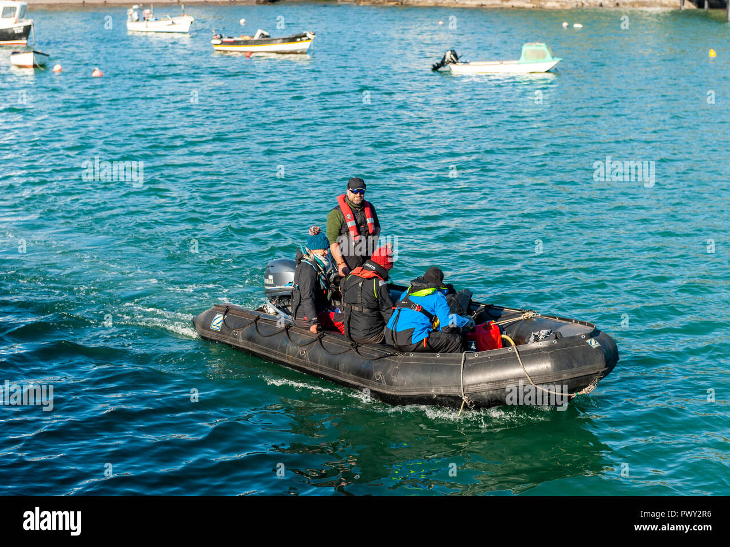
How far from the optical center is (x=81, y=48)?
157ft

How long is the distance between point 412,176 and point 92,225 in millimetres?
9084

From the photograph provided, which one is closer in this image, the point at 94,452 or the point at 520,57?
the point at 94,452

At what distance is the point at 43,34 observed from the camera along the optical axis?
5511 cm

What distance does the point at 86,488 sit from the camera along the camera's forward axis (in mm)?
8737

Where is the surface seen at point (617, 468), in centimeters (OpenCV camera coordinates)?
(323, 249, 941)

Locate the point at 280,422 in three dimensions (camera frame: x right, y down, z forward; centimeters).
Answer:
(-119, 211, 1039)

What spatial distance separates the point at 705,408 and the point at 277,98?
25559mm

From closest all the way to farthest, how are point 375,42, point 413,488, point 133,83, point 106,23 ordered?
point 413,488 → point 133,83 → point 375,42 → point 106,23

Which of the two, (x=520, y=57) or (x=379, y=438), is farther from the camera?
(x=520, y=57)

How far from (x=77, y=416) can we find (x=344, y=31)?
46.5 metres

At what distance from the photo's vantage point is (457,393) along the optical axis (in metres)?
10.0

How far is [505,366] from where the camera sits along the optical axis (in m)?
9.84

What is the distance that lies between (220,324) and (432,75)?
2778cm

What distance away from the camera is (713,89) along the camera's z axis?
3150 cm

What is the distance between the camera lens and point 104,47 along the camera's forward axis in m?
47.8

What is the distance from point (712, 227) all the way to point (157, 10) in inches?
2314

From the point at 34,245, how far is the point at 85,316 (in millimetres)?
4317

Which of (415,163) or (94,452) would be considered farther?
(415,163)

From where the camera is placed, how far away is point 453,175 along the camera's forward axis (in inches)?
863

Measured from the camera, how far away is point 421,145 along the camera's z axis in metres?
25.0

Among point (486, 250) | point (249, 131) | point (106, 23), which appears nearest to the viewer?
point (486, 250)

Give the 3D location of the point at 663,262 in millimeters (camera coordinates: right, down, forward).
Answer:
(6387, -227, 15754)
